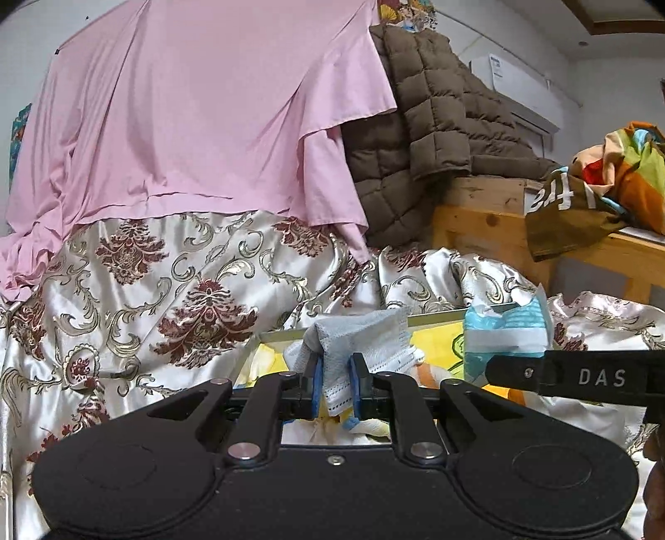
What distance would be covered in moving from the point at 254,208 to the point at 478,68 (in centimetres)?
138.0

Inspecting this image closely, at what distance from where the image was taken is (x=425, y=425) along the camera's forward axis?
0.230 feet

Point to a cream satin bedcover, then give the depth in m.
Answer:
(175,299), 0.427 m

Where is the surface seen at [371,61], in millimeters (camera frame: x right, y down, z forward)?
(90, -570, 636)

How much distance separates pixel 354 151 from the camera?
0.734 meters

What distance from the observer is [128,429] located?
58 millimetres

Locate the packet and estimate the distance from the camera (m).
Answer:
(505, 332), 0.168 m

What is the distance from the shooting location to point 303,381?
11.0cm

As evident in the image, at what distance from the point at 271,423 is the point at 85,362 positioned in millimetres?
398

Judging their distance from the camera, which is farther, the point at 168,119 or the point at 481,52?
the point at 481,52

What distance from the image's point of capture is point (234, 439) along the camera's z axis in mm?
63

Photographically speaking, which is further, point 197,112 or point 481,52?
point 481,52

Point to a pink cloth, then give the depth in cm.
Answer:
[200,116], 78.2 cm

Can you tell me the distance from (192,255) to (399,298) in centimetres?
37.4

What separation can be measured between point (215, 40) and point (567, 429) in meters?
1.191

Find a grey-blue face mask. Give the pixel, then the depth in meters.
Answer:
[366,337], 0.158 meters

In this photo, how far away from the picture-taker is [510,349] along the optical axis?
164 mm

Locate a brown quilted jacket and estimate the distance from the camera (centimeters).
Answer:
[420,125], 59.9 centimeters

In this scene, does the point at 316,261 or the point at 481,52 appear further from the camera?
the point at 481,52

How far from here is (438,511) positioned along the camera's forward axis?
0.041m

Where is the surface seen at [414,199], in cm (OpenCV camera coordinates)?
(17.8, -19.8, 67.7)

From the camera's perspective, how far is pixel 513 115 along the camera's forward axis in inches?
53.13
